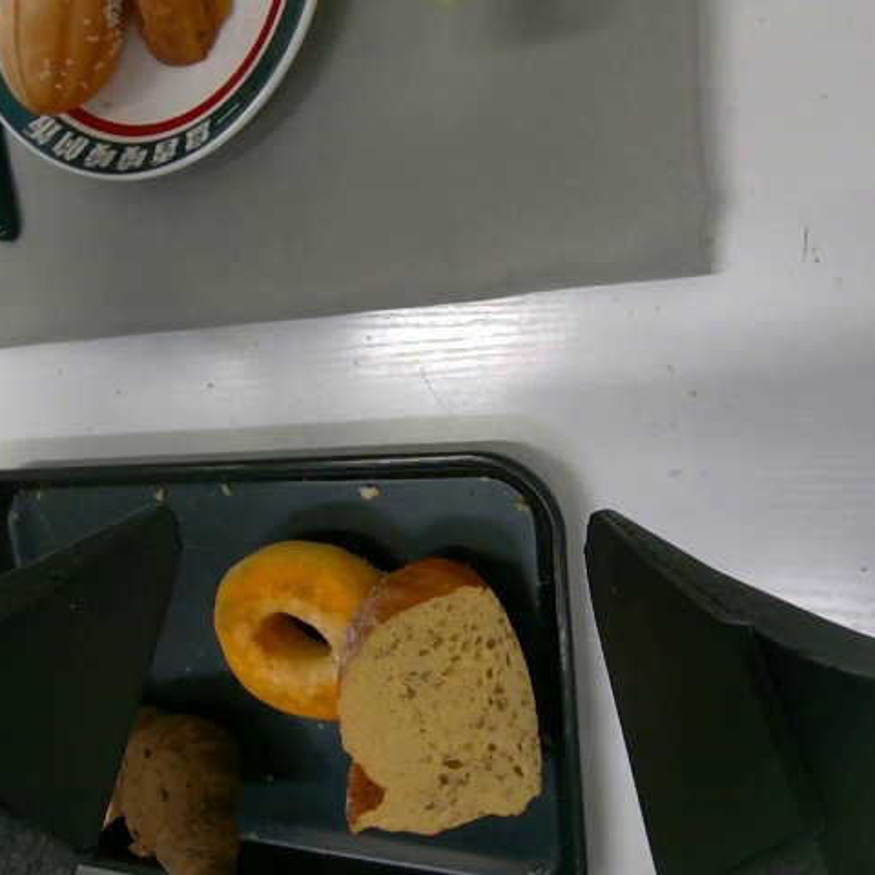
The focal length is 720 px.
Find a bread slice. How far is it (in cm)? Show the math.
Position in the image: (436, 702)
Opposite edges: (425, 560), (447, 827)
Apparent size = √((447 - 425)² + (827 - 560)²) = 268 px
Physical size ≈ 11.8 cm
Depth = focal length × physical size / apparent size = 720 × 11.8 / 268 = 31.7 cm
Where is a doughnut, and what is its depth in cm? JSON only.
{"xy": [290, 597], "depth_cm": 32.2}
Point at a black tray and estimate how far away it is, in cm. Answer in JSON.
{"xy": [482, 511], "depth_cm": 32.5}
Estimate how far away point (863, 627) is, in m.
0.28
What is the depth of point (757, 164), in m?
0.27
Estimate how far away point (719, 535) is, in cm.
29.4
